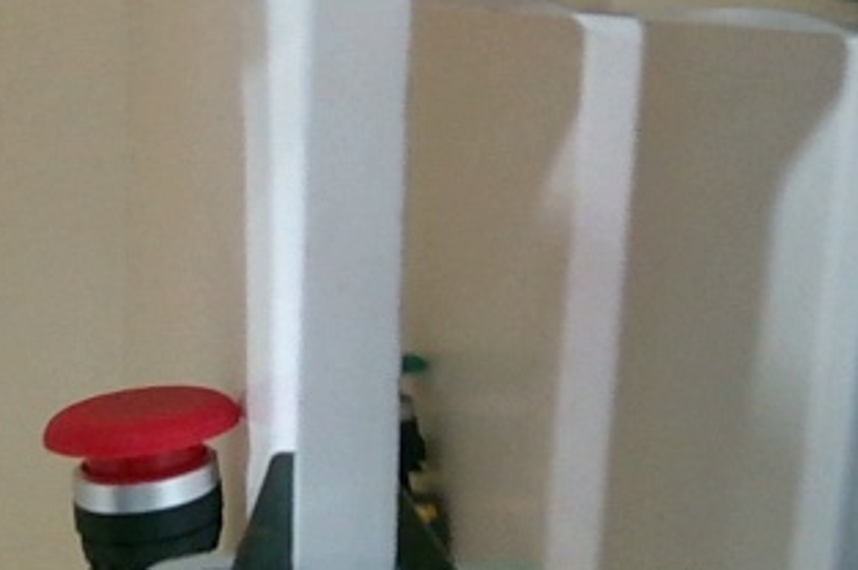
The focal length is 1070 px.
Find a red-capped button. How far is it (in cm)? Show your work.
Position in the image: (135, 437)
Edges: (48, 448), (241, 421)
Apparent span = √((241 − 48)² + (448 − 421)²) = 195 px
Real span ≈ 3.8 cm
Distance from the camera = focal length × real span ÷ apparent span = 1070 × 3.8 ÷ 195 = 20.9 cm
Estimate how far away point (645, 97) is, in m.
0.209
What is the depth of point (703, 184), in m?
0.253
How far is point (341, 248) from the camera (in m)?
0.121
